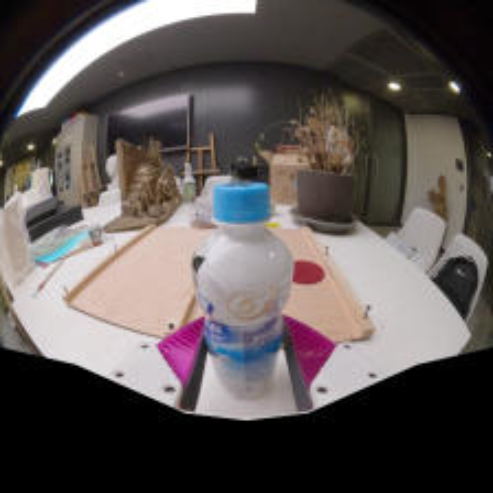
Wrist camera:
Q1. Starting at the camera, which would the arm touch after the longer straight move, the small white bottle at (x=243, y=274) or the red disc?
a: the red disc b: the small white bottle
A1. a

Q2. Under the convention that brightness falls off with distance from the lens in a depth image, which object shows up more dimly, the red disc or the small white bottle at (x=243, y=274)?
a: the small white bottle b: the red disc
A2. b

